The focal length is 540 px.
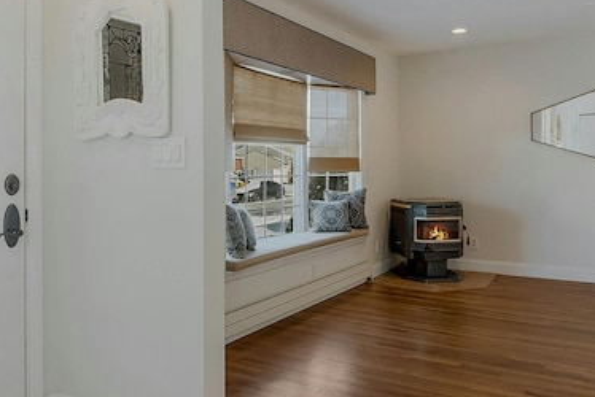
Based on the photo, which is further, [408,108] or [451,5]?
[408,108]

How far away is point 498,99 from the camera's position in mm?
6182

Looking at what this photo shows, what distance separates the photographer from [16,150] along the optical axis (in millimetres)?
2444

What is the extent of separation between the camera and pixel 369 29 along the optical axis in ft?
17.5

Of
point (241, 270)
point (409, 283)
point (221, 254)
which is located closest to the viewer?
point (221, 254)

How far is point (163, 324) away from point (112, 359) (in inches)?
14.5

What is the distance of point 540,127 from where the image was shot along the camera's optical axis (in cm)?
597

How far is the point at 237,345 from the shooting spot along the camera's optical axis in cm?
379

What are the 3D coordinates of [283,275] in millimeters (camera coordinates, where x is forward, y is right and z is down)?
(4407, -116, 633)

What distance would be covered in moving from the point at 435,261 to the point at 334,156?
1.56 metres

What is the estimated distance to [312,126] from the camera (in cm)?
539

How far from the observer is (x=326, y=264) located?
198 inches

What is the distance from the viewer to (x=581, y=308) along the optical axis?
4739 mm

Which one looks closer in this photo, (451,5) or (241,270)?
(241,270)

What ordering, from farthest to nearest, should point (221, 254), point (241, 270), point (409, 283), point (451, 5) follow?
point (409, 283) > point (451, 5) > point (241, 270) > point (221, 254)

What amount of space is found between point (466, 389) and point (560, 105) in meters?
3.99

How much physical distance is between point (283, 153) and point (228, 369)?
240 centimetres

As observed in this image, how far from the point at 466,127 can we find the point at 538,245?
60.6 inches

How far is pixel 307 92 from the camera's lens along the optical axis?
5238 mm

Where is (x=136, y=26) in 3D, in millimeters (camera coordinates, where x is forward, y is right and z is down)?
(2304, -709, -756)

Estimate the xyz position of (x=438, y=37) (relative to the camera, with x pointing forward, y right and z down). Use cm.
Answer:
(570, 148, -170)

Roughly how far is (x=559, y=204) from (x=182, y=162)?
16.4 feet
